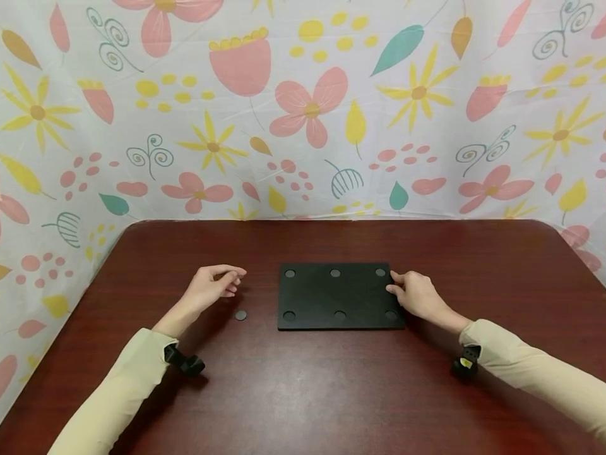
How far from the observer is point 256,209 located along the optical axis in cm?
70.2

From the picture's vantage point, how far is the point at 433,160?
1.964 ft

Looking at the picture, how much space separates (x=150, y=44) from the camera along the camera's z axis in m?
0.410

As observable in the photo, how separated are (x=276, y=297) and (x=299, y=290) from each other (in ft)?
0.149

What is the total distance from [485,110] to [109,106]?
62.5cm

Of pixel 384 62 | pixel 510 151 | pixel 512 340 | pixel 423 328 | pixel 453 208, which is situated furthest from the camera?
pixel 453 208

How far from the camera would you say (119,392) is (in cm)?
35.4

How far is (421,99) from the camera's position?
19.76 inches

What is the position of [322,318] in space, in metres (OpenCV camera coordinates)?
(0.034, 0.178, 0.527)

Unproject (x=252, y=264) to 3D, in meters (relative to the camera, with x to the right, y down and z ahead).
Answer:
(-0.105, 0.087, 0.626)

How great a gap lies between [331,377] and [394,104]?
50.0cm

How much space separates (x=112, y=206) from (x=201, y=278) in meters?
0.355

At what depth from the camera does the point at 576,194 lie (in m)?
0.656

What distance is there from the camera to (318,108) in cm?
50.9

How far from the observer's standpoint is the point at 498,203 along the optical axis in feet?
2.268

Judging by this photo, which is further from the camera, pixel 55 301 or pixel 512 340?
pixel 55 301

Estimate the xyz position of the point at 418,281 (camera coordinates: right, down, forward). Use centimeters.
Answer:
(19.2, 10.0, 50.4)

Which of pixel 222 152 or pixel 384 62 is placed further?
pixel 222 152

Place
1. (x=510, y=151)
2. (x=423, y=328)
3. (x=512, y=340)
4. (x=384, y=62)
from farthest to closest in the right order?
(x=510, y=151), (x=423, y=328), (x=384, y=62), (x=512, y=340)

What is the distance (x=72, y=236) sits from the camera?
0.560 m

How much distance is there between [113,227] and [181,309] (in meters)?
0.386

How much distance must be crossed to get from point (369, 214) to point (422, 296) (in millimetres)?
277

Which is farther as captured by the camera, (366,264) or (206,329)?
(366,264)
